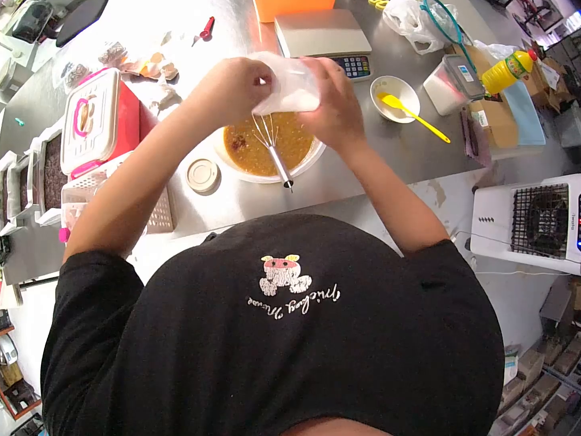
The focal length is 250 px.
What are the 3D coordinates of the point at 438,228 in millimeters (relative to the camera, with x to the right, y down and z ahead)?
(220, 12, 315)

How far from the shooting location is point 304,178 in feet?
2.183

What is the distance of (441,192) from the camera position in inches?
55.67

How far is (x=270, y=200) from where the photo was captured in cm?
63.7

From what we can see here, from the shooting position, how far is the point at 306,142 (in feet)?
1.657

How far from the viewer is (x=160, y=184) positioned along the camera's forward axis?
0.216 m

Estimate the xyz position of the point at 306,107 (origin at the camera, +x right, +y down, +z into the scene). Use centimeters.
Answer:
(2.5, -16.0, 32.9)

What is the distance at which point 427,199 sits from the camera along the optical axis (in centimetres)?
142.3

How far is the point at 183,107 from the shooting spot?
19.9 centimetres

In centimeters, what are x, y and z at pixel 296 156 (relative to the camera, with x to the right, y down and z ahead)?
(1.4, -12.8, 50.1)

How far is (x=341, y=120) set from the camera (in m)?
0.305

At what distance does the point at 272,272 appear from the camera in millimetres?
209
